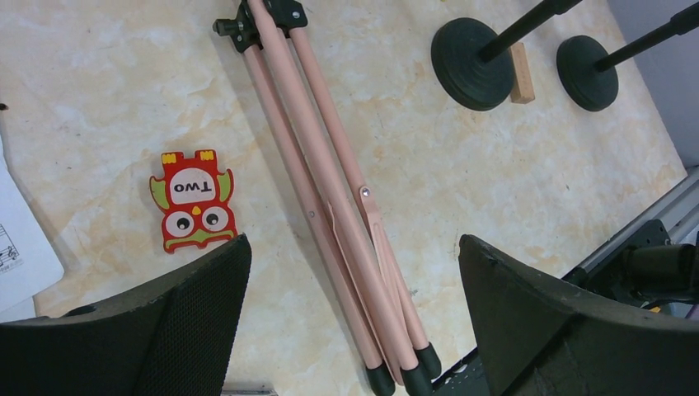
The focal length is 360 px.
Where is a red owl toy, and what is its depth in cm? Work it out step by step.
Pixel: (193, 193)
Edge pixels: (187, 158), (202, 247)
Size in pixels = √((202 - 187)² + (247 - 158)²) = 90 px
Physical size ≈ 6.4 cm
Depth = focal length · physical size / size in pixels = 360 · 6.4 / 90 = 25.6 cm
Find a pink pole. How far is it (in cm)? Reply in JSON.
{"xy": [319, 156], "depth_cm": 25.7}
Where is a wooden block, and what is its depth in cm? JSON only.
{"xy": [523, 90], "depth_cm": 42.2}
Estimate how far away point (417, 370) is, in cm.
25.8
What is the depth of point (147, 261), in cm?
24.6
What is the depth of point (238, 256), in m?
0.132
